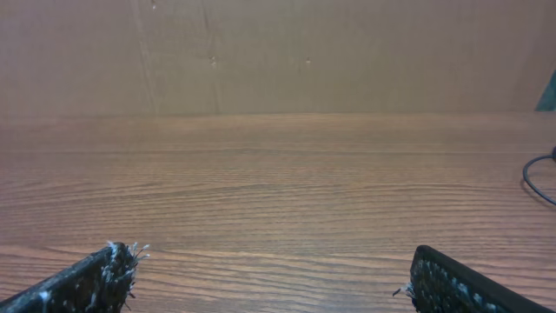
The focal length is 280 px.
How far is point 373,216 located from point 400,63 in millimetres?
360

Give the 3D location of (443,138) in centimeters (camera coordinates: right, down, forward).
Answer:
(29.7, -2.9, 49.5)

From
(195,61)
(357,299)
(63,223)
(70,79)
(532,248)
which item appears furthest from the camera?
(70,79)

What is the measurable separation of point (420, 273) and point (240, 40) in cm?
54.9

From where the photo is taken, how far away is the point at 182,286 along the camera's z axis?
27.0 centimetres

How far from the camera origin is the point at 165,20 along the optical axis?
1.792ft

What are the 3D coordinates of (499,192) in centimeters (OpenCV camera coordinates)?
(29.4, 4.9, 36.6)

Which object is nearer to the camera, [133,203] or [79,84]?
[133,203]

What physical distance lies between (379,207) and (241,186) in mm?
187

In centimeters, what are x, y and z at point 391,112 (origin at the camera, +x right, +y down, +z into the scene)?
(24.9, -9.1, 60.3)

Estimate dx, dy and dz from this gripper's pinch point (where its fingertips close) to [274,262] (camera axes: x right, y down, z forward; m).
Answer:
(-0.001, 0.075, 0.194)

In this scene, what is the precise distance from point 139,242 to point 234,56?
0.40 m

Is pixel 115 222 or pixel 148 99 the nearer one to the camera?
pixel 115 222

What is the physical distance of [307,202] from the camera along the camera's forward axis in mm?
366

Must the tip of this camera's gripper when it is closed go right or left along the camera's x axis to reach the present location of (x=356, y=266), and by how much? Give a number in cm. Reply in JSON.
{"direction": "right", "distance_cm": 8.1}

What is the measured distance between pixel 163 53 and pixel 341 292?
0.55m

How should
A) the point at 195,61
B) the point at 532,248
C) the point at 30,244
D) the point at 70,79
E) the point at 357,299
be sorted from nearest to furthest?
1. the point at 357,299
2. the point at 532,248
3. the point at 30,244
4. the point at 195,61
5. the point at 70,79

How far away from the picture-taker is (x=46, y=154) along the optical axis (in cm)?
50.6

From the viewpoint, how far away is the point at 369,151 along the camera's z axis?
0.47 meters

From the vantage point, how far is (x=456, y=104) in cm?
58.9

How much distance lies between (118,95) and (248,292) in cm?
55.9

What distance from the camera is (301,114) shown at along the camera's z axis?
61.3 centimetres

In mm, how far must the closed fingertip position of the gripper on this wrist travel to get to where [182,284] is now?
217

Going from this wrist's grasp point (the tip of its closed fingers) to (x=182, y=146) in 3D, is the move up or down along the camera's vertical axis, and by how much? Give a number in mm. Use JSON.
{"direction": "up", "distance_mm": 51}

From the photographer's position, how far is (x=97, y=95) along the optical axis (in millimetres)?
632

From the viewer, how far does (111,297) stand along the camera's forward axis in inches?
3.16

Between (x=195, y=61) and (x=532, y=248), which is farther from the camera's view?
(x=195, y=61)
